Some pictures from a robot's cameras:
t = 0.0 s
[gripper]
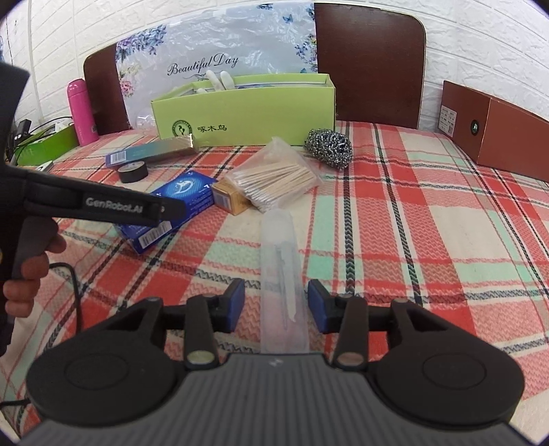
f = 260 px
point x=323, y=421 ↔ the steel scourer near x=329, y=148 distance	290mm
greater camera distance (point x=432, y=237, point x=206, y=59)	Point x=206, y=59
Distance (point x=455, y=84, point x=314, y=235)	403mm
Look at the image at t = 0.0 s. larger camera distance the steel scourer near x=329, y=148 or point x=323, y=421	The steel scourer near x=329, y=148
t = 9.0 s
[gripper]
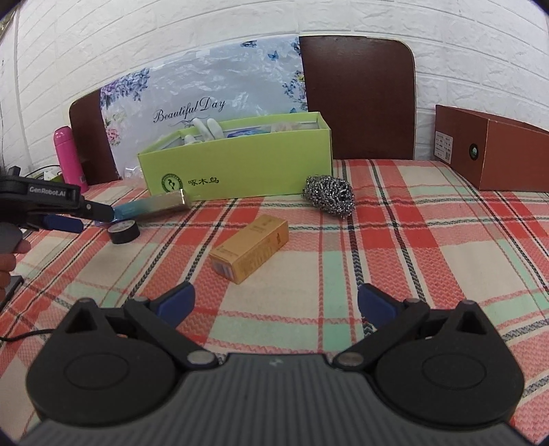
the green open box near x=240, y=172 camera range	334mm
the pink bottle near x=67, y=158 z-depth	488mm
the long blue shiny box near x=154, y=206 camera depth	306mm
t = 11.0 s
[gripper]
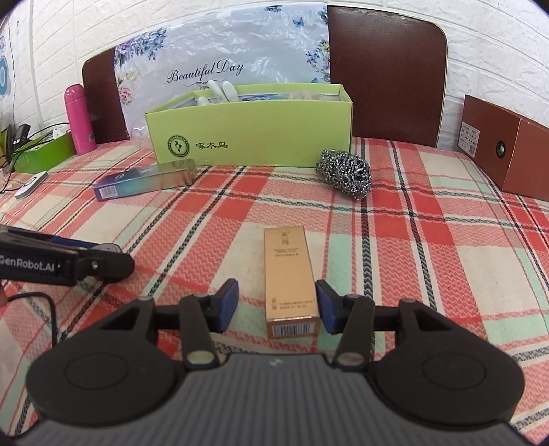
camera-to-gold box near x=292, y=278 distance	138mm
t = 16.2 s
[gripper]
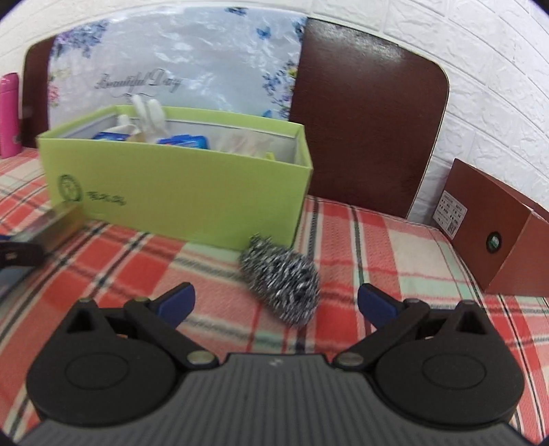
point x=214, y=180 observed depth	183mm
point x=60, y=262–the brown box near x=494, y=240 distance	437mm
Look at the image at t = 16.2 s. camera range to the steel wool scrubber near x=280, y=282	163mm
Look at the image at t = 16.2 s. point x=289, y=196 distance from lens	187mm
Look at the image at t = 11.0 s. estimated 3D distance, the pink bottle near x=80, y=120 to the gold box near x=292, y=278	682mm
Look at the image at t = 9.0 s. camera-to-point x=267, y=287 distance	208mm
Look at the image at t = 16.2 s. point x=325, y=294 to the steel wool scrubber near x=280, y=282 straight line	54mm
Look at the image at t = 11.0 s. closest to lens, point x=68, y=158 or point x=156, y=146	Point x=156, y=146
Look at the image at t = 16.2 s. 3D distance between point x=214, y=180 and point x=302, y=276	93mm
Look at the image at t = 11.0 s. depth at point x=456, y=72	317mm
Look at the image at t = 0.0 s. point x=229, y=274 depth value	182mm
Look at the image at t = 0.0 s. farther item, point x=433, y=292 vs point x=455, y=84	Point x=455, y=84
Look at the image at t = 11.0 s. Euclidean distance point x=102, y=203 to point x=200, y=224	171mm
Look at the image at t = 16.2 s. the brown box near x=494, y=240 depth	211mm
